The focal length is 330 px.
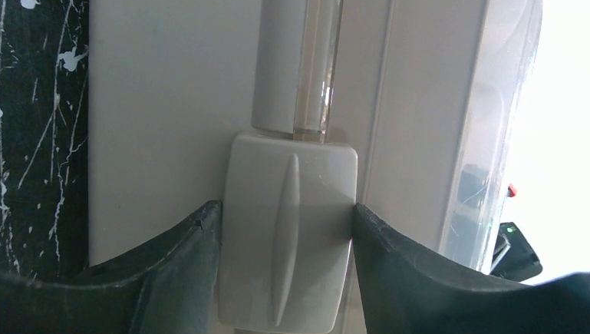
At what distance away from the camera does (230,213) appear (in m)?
0.136

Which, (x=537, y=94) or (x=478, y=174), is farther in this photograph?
(x=537, y=94)

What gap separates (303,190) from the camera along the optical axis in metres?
0.134

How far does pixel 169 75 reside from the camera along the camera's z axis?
14.3cm

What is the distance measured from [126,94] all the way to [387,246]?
128 mm

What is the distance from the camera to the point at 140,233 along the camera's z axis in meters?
0.156

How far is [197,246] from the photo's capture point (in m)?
0.102

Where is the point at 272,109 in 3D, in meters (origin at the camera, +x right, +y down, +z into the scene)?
(-0.009, -0.024, 0.136)

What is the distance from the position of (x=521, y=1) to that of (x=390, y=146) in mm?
87

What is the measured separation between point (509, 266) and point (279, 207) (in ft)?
1.262

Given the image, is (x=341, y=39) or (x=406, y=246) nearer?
(x=406, y=246)

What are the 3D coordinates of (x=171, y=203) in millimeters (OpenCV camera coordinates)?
(-56, 16, 151)

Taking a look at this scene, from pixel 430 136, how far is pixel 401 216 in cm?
4.0

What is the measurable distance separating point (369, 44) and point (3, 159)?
6.21 inches

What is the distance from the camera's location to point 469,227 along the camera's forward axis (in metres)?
0.165

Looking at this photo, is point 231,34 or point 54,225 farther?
point 54,225

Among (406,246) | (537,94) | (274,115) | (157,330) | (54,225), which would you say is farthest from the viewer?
(537,94)

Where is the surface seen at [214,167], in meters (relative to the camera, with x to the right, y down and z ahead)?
(-0.035, 0.000, 0.144)

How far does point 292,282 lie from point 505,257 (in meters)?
0.365

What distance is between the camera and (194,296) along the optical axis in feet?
0.324

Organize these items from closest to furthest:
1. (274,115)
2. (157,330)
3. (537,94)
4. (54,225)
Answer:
(157,330), (274,115), (54,225), (537,94)

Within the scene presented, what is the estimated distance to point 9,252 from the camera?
13.5 centimetres

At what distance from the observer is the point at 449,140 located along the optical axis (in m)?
0.156
